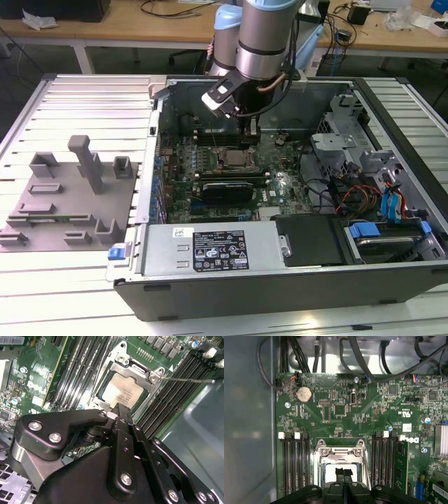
[INFO] the cpu at (123,390) or point (87,463) farther away: The cpu at (123,390)
[INFO] measured depth of point (78,466): 0.065 meters
[INFO] spatial distance point (159,392) to the cpu at (123,390): 0.051 meters
[INFO] point (111,356) depth estimate: 0.164 meters
[INFO] point (124,388) range from camera: 0.176 meters
[INFO] viewer distance to point (107,405): 0.188 meters
[INFO] point (111,356) to point (107,405) dist: 0.061 meters
